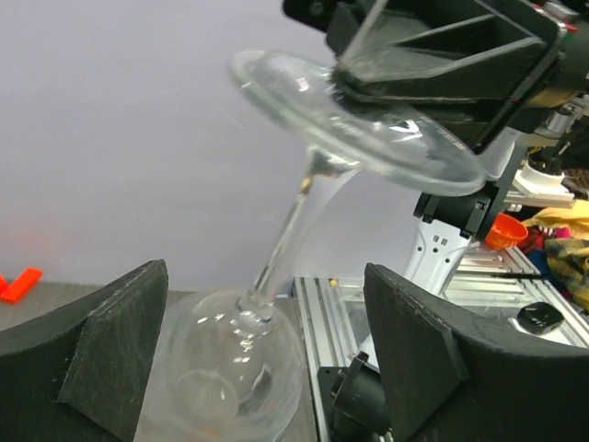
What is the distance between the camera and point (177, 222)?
67.9 cm

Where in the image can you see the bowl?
(226, 369)

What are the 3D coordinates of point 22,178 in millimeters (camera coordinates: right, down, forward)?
(-432, -68, 603)

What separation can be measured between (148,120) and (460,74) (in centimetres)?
53.5

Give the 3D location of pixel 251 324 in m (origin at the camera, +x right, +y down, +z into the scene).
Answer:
(-0.015, 0.035, 0.134)

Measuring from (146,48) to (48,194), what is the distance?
29.4cm

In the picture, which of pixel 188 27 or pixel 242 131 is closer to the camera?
pixel 188 27

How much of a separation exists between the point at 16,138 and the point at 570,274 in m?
1.268

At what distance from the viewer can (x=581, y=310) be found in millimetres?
1048

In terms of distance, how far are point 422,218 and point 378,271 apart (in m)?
0.359

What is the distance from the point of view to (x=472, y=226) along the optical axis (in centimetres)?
44.8

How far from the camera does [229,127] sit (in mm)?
601

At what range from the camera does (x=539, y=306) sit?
30.72 inches

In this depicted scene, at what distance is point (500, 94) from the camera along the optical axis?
0.489 ft

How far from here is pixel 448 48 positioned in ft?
0.488

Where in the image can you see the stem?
(291,231)

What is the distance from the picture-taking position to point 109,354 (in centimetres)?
9.4

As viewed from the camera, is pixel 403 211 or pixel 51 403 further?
pixel 403 211

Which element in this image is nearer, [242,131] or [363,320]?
[242,131]
